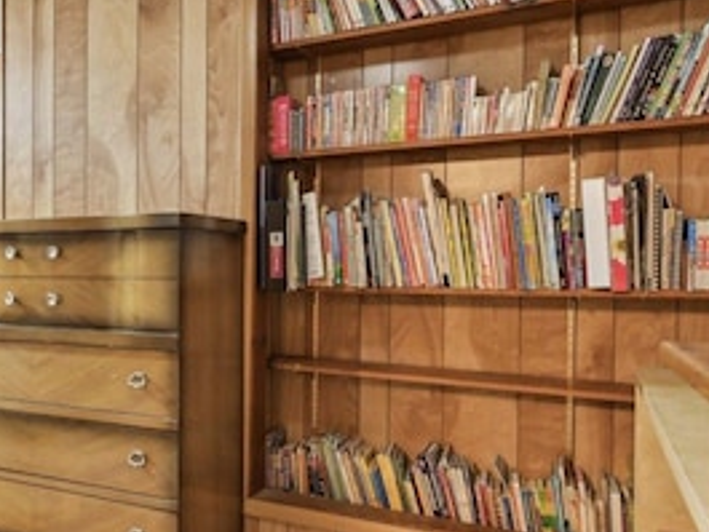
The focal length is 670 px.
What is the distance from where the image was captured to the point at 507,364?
2.33 m

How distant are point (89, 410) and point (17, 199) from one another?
1047mm

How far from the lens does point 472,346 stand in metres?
2.35

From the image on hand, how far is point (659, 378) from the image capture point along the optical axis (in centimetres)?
189

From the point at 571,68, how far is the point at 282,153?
849 millimetres

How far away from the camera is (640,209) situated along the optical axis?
207 centimetres

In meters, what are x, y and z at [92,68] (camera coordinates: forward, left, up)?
(2.34, 0.99, 0.75)

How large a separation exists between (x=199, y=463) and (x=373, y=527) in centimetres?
58

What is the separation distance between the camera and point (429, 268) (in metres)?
2.20

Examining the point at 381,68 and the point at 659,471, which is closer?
the point at 659,471

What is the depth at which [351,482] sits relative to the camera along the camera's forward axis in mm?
2283

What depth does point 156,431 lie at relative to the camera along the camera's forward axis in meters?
1.83

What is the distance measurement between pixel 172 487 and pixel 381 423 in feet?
2.68

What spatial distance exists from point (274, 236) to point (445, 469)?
894mm

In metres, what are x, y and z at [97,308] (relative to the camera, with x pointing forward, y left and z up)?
(1.88, 0.77, -0.13)

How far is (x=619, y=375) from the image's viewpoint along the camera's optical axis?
2270mm

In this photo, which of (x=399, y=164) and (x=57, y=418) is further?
(x=399, y=164)

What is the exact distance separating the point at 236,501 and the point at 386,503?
18.8 inches

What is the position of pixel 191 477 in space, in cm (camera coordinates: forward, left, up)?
(189, 48, -61)

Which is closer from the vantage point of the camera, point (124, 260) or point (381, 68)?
point (124, 260)

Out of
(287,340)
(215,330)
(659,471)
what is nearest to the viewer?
(659,471)

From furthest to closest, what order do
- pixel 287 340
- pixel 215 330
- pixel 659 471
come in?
1. pixel 287 340
2. pixel 215 330
3. pixel 659 471

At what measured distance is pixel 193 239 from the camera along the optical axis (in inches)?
74.6
